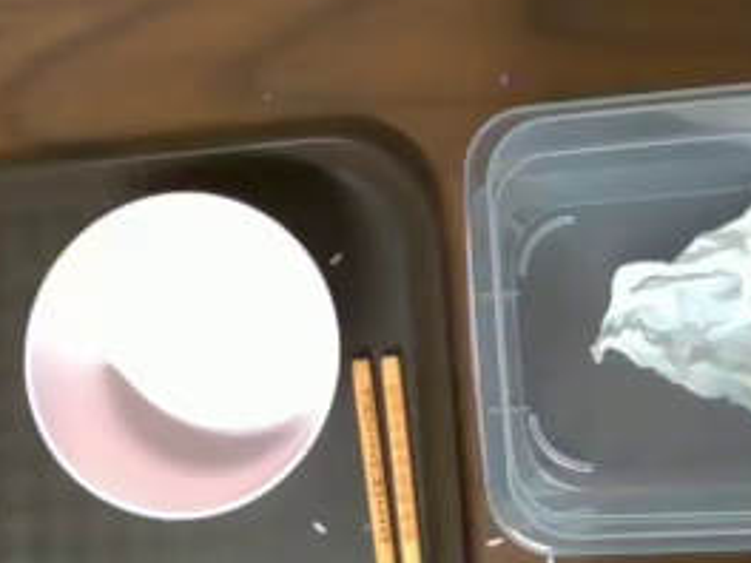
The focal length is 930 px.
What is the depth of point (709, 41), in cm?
37.6
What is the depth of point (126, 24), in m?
0.413
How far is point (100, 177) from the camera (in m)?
0.402
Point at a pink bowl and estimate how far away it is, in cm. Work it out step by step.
Location: (183, 322)
Opposite edges: (67, 471), (296, 242)
Apparent span = sqrt((296 - 67)^2 + (471 - 242)^2) = 324 px
Real span ≈ 12.2 cm
Depth = focal length * real span / apparent span = 930 * 12.2 / 324 = 35.0 cm
